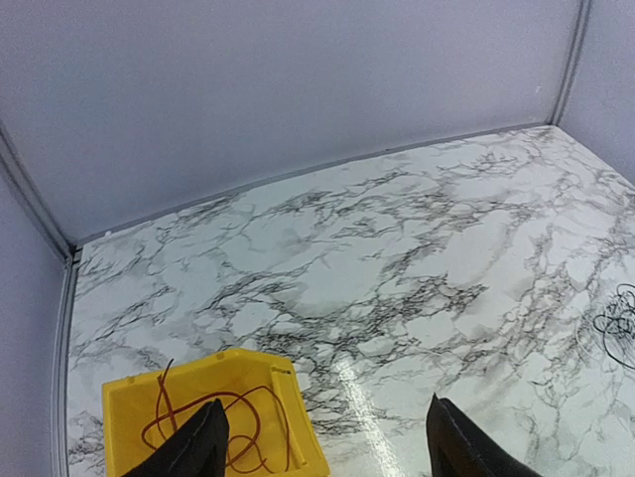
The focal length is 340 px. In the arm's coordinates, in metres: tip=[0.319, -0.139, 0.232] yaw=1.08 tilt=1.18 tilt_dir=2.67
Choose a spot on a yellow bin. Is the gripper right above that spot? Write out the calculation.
Yellow bin: pixel (234, 370)
Where the gripper would land: (336, 471)
Gap right in the image ≈ -0.089 m
Gap up in the image ≈ 0.083 m
Image right, in the arm's axes = (cos(yaw), sin(yaw)) = (cos(1.08), sin(1.08)) = (0.471, 0.882)
Image up, in the arm's axes = (-sin(yaw), cos(yaw)) = (-0.882, 0.471)
Move = gap right × image right + gap up × image up = -0.089 × (0.471, 0.882) + 0.083 × (-0.882, 0.471) = (-0.115, -0.039) m
Goal = tip + move = (0.319, -0.139) + (-0.115, -0.039) = (0.204, -0.178) m
Distance to move = √((-0.115)² + (-0.039)²) = 0.121 m
Lined up (within 0.02 m)? 0.121 ≥ 0.02, so no
